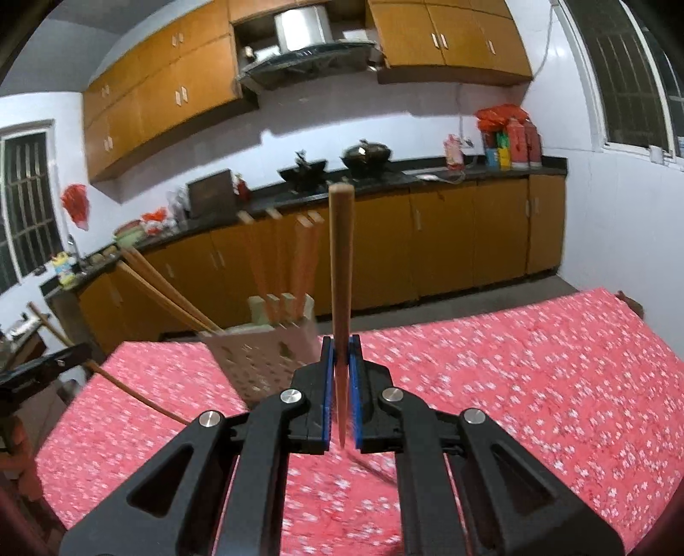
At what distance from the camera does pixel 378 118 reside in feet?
5.334

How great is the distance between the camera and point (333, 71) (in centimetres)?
141.6

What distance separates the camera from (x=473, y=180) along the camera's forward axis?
1259 mm

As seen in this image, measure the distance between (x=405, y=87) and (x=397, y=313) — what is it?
1614mm

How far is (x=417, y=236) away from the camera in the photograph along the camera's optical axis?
4.599ft

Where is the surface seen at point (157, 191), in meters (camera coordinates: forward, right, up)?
(1.817, -1.616, 0.755)

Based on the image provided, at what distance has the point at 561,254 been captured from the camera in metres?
1.417

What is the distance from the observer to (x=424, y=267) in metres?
1.481

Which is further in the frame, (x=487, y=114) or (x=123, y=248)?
(x=123, y=248)

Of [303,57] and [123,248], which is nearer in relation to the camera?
[303,57]

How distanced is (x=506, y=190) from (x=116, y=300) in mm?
2539

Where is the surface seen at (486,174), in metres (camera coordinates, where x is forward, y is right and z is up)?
(1.242, 0.817, 0.579)

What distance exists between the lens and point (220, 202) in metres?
1.816

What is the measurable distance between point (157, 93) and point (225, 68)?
0.574 m

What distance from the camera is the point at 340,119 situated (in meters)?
1.635

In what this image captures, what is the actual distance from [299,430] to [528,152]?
204.6 centimetres

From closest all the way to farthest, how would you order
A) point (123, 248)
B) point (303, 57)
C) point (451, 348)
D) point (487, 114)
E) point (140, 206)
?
point (451, 348)
point (303, 57)
point (487, 114)
point (123, 248)
point (140, 206)

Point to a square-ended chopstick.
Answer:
[340,256]
